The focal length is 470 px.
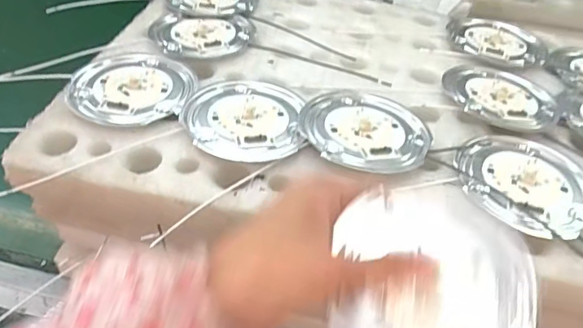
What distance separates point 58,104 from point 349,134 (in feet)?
0.785

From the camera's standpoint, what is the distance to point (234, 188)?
0.330 meters

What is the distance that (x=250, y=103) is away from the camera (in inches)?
15.43

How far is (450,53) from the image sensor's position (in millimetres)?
487

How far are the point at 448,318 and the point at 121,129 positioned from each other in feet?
0.899

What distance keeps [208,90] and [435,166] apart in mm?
199

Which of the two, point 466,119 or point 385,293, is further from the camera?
point 466,119

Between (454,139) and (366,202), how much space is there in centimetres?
16.1

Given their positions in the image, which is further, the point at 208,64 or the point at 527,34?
the point at 527,34

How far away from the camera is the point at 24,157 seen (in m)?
0.347

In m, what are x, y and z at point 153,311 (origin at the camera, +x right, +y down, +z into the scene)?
(-0.057, 0.060, 0.191)

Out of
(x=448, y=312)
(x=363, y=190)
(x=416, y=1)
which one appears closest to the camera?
(x=448, y=312)

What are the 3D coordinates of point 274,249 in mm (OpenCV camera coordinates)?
(-8, 39, 214)

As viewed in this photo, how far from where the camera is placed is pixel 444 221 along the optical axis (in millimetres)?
255

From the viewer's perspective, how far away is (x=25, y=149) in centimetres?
35.1

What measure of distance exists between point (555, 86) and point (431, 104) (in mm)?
142

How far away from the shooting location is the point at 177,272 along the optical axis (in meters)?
0.198

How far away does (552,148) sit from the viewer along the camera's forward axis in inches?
15.21

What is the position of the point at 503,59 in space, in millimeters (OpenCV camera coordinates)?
(220, -109, 484)

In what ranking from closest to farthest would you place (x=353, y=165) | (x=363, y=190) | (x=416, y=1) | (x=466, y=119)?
(x=363, y=190) < (x=353, y=165) < (x=466, y=119) < (x=416, y=1)

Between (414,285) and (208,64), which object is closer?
(414,285)

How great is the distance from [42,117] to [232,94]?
153 mm

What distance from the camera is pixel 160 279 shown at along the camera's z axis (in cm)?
19.5
